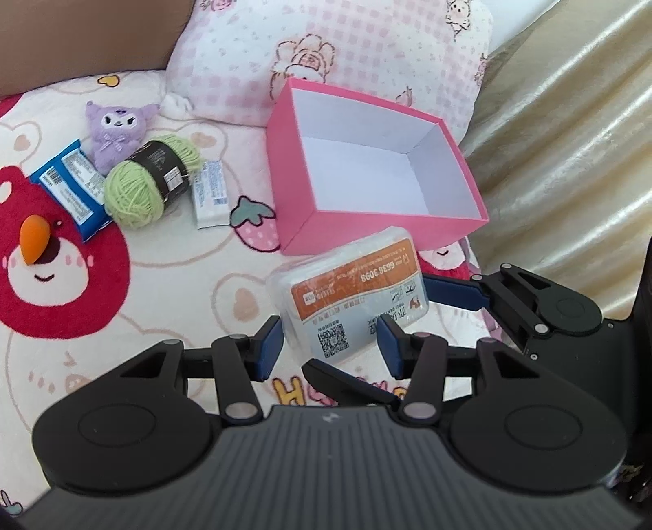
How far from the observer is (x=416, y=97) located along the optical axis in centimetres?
50.4

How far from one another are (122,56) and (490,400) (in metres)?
0.548

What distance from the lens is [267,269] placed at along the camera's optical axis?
351mm

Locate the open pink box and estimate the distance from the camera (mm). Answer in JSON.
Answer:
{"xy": [366, 171], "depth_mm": 490}

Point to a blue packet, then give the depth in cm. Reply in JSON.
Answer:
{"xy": [71, 188], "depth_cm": 24.9}

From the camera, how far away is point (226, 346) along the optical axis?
9.4cm

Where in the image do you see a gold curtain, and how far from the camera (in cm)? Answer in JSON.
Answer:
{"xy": [571, 135], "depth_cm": 53.0}

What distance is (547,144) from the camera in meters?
0.611

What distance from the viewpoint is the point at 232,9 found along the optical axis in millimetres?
308

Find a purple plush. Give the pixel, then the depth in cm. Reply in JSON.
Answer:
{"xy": [116, 133], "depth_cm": 28.4}

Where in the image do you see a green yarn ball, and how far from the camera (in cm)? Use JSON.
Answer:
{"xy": [150, 186], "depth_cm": 25.8}

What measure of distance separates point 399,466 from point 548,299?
145 mm

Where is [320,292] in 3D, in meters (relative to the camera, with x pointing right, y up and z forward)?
(-0.004, -0.020, 0.147)

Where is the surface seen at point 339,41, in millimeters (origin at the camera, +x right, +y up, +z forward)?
(16, 327, 394)

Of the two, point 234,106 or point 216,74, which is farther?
point 234,106

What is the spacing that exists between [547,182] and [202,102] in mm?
757

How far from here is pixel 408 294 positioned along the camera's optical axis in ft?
0.554

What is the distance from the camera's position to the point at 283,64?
1.232 ft

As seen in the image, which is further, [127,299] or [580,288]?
[580,288]

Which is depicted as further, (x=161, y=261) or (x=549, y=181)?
(x=549, y=181)

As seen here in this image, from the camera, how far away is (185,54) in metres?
0.322

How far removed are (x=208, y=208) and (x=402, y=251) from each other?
0.247m

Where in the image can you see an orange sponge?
(34,239)
